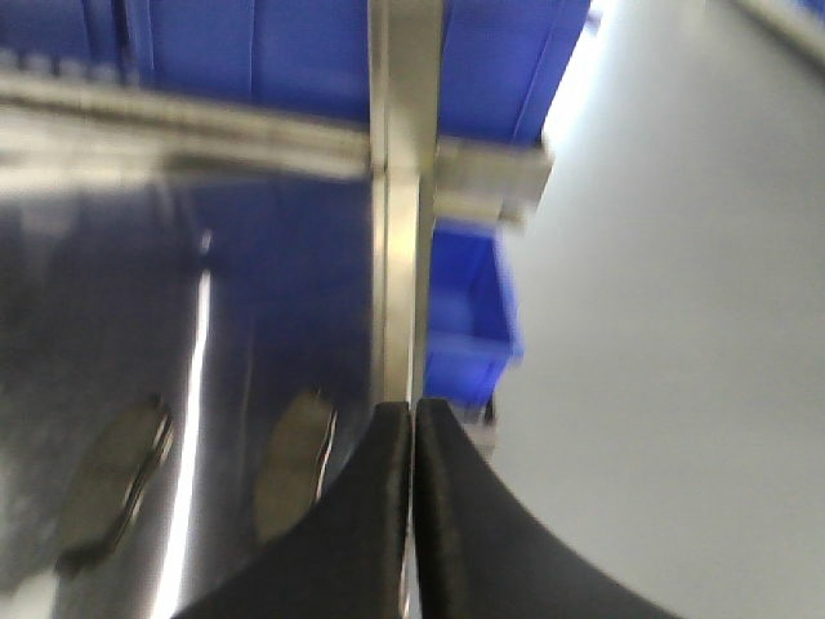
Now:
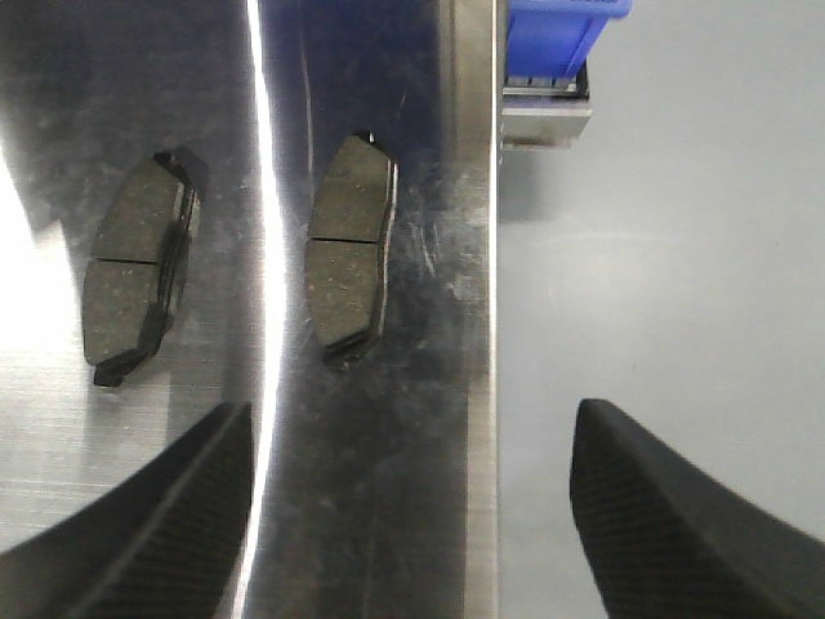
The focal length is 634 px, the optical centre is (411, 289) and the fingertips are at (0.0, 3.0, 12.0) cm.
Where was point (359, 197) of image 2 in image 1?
[305, 432]
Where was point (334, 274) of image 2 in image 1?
[280, 484]
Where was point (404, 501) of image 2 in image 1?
out of view
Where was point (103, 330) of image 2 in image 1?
[78, 521]
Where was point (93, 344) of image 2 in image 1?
[66, 531]
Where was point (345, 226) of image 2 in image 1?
[293, 450]
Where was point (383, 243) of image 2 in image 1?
[320, 466]
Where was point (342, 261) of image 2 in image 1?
[287, 475]
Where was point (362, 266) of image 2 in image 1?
[302, 479]
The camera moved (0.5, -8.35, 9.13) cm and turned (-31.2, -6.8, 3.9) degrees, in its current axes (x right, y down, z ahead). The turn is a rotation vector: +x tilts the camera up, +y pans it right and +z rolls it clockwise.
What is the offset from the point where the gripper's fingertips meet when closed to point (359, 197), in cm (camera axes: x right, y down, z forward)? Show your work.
Same point in image 1: (305, 432)
Lens distortion: small
Corrected for the turn = (305, 432) rotated by (31.2, 6.8, -3.9) degrees = (379, 82)
Parallax in y = 82 − 197 = -115 px
Pixels from centre = 82 − 289 = -207 px
Depth = (focal length × move down − pixels from centre × move ahead) ÷ parallax = (634 × (-8.35) − (-207) × 9.13) ÷ (-115) = (-5293.9 − (-1889.91)) ÷ (-115) = -3403.99 ÷ (-115) = 29.6 cm
Right of the camera = (x − centre x) × depth ÷ focal length = (359 − 411) × 29.6 ÷ 634 = -2.4 cm
Down from the camera = (y − centre y) × depth ÷ focal length = (197 − 289) × 29.6 ÷ 634 = -4.3 cm
Offset = (right, down, depth) − fingertips = (-2.4, -4.3, 29.6) − (0.0, 3.0, 12.0) = (-2.4, -7.3, 17.6) cm
Would the fingertips close on that exact spot? no
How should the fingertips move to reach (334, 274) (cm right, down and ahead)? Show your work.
Same point in image 1: (280, 484)
Lens distortion: small
Corrected for the turn = (280, 484) rotated by (31.2, 6.8, -3.9) degrees = (361, 135)
Parallax in y = 135 − 274 = -139 px
Pixels from centre = 135 − 289 = -154 px
Depth = (focal length × move down − pixels from centre × move ahead) ÷ parallax = (634 × (-8.35) − (-154) × 9.13) ÷ (-139) = (-5293.9 − (-1406.02)) ÷ (-139) = -3887.88 ÷ (-139) = 28.0 cm
Right of the camera = (x − centre x) × depth ÷ focal length = (334 − 411) × 28.0 ÷ 634 = -3.4 cm
Down from the camera = (y − centre y) × depth ÷ focal length = (274 − 289) × 28.0 ÷ 634 = -0.7 cm
Offset = (right, down, depth) − fingertips = (-3.4, -0.7, 28.0) − (0.0, 3.0, 12.0) = (-3.4, -3.7, 16.0) cm
Would the fingertips close on that exact spot? no
